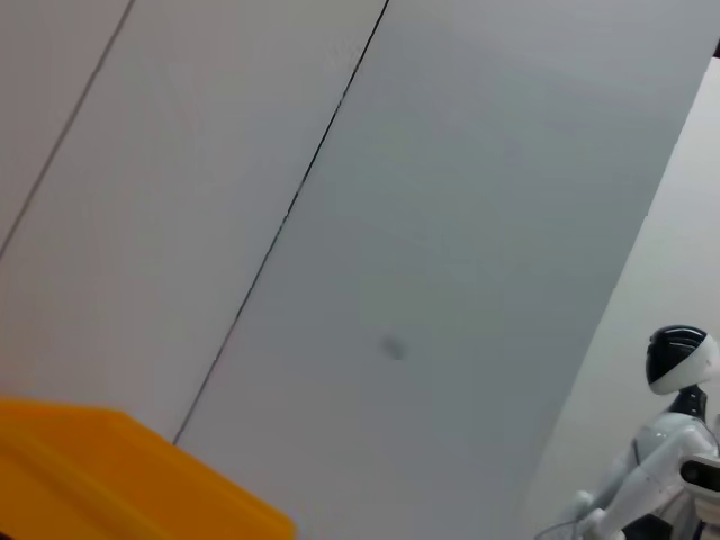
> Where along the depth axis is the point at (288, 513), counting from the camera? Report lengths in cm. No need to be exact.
80
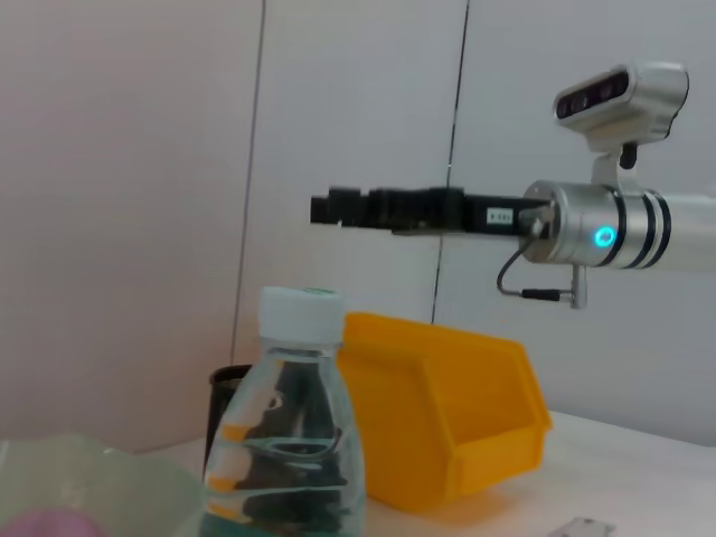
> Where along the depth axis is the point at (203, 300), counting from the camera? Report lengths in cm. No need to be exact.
60
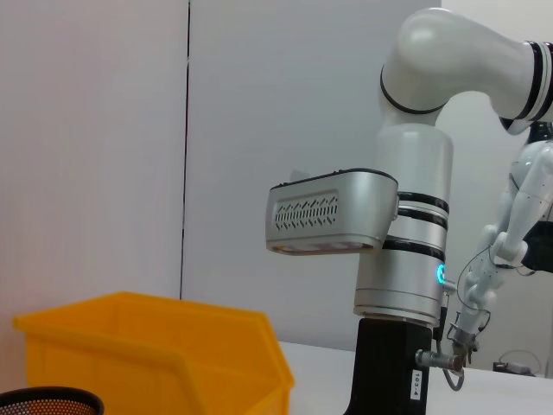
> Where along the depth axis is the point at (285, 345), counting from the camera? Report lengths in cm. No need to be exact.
80
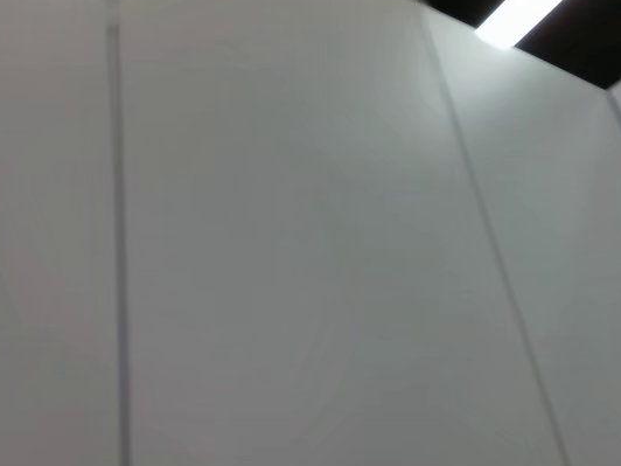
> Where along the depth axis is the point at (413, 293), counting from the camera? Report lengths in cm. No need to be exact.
49
